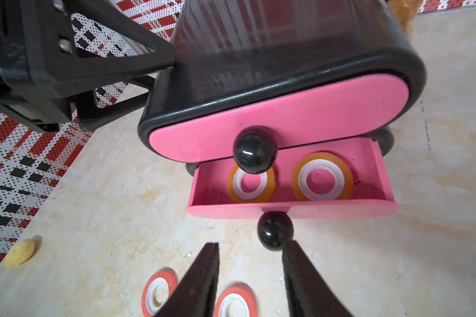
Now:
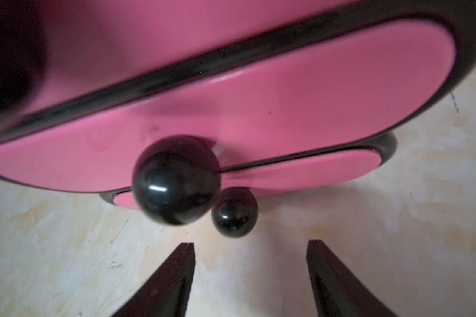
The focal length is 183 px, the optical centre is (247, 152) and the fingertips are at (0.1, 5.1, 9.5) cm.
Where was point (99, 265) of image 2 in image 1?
[199, 227]
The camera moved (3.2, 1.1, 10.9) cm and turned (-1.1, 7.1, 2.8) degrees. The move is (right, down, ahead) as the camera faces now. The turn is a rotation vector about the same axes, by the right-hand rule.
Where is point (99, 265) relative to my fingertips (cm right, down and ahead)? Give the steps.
Same point in image 1: (199, 227)
Lens distortion: small
Without the rotation = (199, 227) rotated by (1.1, -7.1, -2.8) degrees = (178, 229)
Disparity in x = 178 − 99 = 79 px
Pixels from centre = 178 − 247 = -69 px
Depth = (focal length × move right − pixels from centre × move ahead) ÷ disparity = (183 × 3.2 − (-69) × 10.9) ÷ 79 = (585.6 − (-752.1)) ÷ 79 = 1337.7 ÷ 79 = 16.9 cm
Right of the camera ≈ -13.8 cm
Down from the camera ≈ 9.7 cm
Offset = (right, down, depth) − fingertips = (-13.8, 9.7, 16.9) − (0.1, 5.1, 9.5) = (-13.9, 4.6, 7.4) cm
Is that point where the fingertips would close? no
